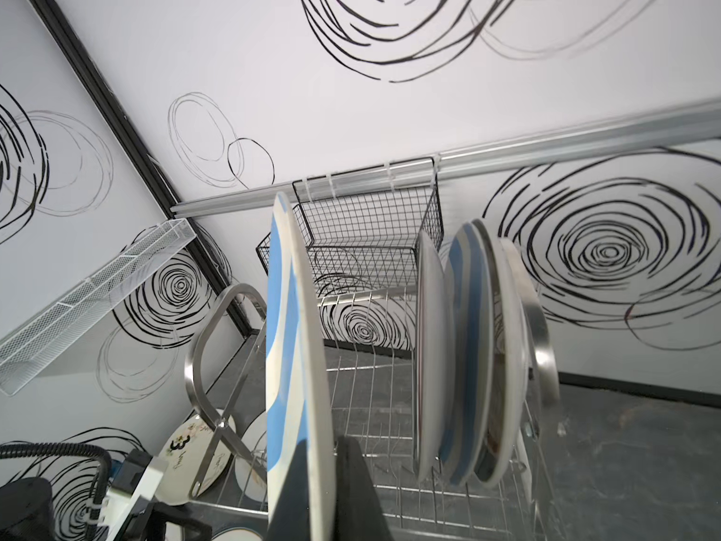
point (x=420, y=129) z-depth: 19.3 inches
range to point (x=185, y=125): 25.5 inches
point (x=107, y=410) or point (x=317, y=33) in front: Point (x=317, y=33)
